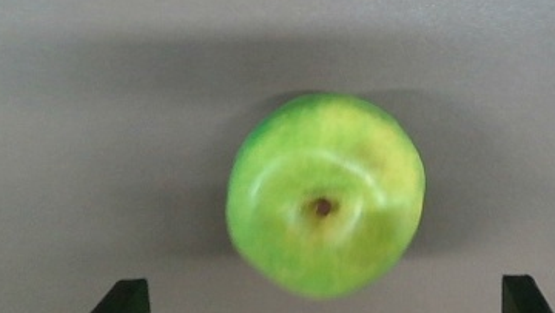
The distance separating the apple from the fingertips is 63 millimeters.
